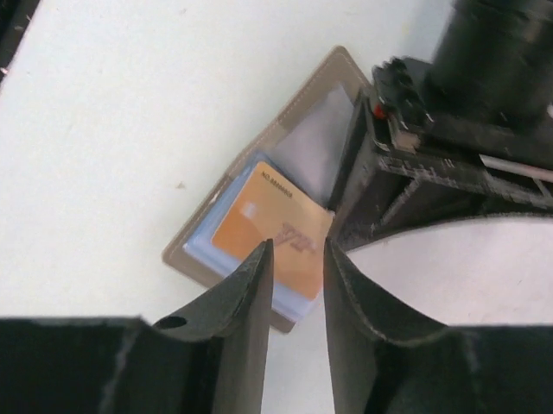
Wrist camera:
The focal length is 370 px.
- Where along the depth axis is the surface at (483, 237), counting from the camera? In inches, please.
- 13.0 in
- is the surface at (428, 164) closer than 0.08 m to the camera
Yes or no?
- no
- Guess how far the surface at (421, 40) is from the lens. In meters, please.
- 0.238 m
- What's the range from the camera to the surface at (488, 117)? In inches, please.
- 5.9 in
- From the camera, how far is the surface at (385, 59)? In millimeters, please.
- 232 mm
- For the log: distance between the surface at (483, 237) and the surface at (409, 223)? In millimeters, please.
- 188 mm
